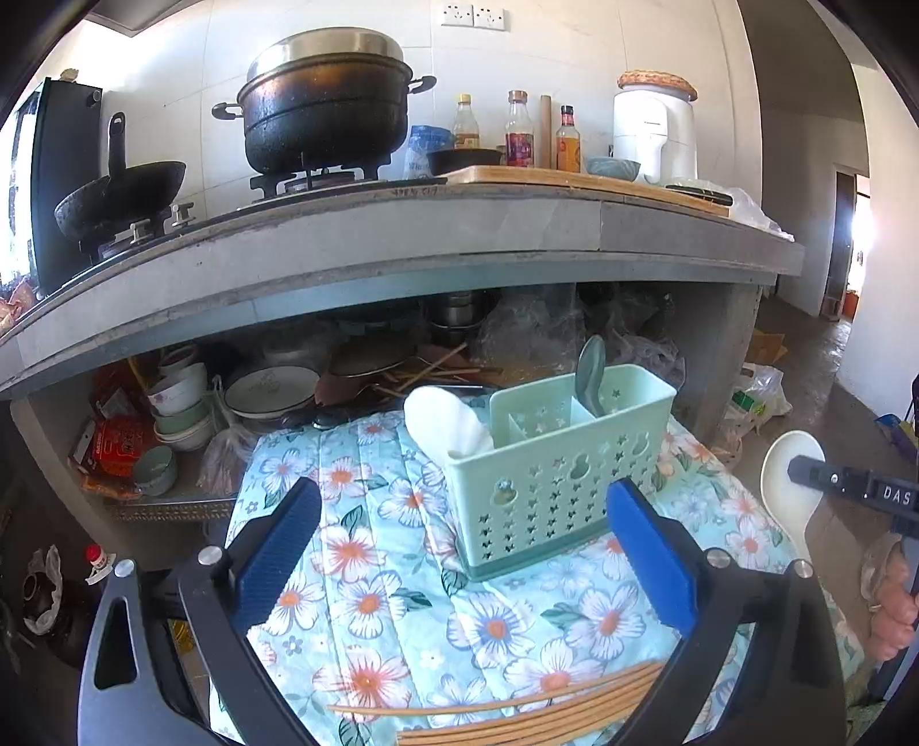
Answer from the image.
(1) Is the width of the white spoon at [446, 422] under 0.1 m? Write 1 for yes and 0 for no.
Solution: 1
(2) Which way across the photo must the floral cloth at [368, 603] be dragged so that it reaches the grey spoon at [592, 373]? Answer right or left.
Solution: right
(3) Which vertical direction in the frame gets the floral cloth at [368, 603] over to the grey spoon at [592, 373]?
Solution: up
